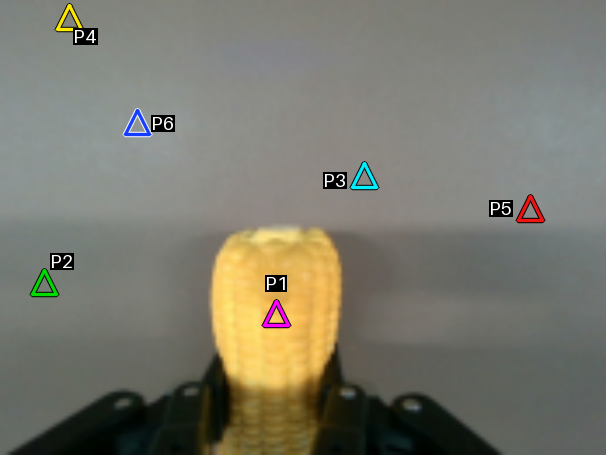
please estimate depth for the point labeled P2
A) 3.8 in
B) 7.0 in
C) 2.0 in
B) 7.0 in

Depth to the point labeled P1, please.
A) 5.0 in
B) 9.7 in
A) 5.0 in

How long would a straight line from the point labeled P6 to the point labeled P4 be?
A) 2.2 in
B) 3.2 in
A) 2.2 in

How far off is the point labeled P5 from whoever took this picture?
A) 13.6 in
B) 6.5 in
B) 6.5 in

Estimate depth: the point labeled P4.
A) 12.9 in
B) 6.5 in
B) 6.5 in

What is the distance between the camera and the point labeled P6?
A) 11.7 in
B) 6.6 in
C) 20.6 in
B) 6.6 in

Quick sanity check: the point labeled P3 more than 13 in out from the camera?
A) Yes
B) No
B) No

